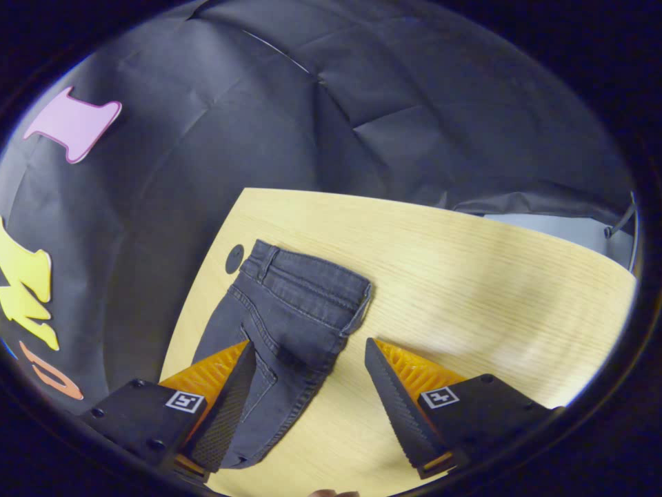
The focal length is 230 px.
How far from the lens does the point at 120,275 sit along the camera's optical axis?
284 millimetres

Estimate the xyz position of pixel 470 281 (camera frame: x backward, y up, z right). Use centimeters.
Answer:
(-12.2, -2.3, 9.2)

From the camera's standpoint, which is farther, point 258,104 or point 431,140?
point 431,140

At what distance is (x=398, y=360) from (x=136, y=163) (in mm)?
500

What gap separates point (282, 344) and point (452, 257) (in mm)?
154

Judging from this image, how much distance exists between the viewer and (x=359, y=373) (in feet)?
0.441

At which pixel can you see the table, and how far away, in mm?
(472, 276), 123 mm

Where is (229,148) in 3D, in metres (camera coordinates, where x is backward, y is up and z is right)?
(-0.398, 0.250, -0.212)

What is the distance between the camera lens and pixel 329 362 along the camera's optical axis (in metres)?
0.145

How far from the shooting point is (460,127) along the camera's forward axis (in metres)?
0.480

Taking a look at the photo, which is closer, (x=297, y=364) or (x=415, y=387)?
(x=415, y=387)

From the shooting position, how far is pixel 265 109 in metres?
0.395

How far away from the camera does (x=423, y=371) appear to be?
0.296 feet

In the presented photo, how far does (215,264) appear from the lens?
0.362 meters

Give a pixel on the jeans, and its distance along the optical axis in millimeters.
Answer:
(285, 310), 183 millimeters

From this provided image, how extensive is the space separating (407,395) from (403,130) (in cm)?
72.3

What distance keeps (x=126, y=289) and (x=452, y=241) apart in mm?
536

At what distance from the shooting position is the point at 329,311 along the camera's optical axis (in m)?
0.161

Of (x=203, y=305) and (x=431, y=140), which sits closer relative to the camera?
(x=203, y=305)
